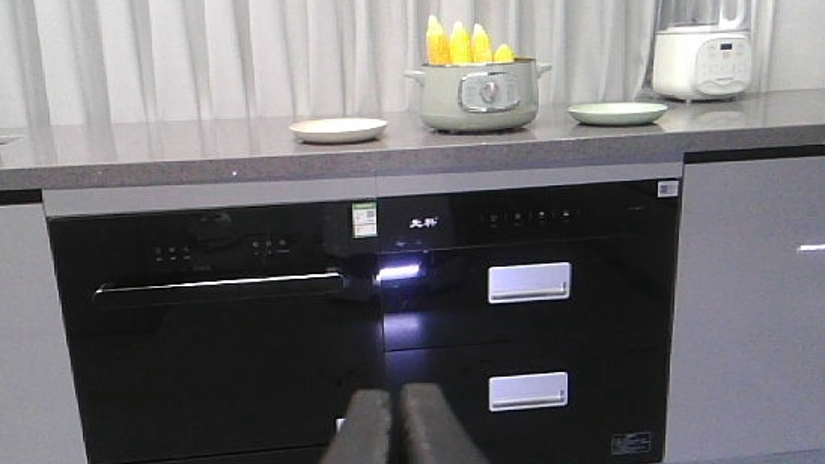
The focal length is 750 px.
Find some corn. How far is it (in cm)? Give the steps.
Location: (437, 44)
Edge pixels: (438, 18), (438, 64)
Span in the image = 64 - 18 = 46 px
Physical span ≈ 9.0 cm
Distance from the camera = focal length * physical span / span in the image = 750 * 9.0 / 46 = 146.7 cm
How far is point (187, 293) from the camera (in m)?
1.378
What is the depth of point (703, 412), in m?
1.582
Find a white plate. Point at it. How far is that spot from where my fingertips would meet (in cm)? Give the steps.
Where the fingertips would meet: pixel (392, 438), depth ≈ 12.0 cm
White plate: pixel (601, 115), depth ≈ 148.3 cm
Forward = object depth - fingertip depth = 148.3 - 12.0 = 136.3 cm
Right of the fingertips ≈ 41.5 cm
Down from the fingertips ≈ -29.9 cm
Total distance = sqrt(forward^2 + right^2 + down^2) = sqrt(136.3^2 + 41.5^2 + (-29.9)^2) = 145.6 cm
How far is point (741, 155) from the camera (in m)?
1.420
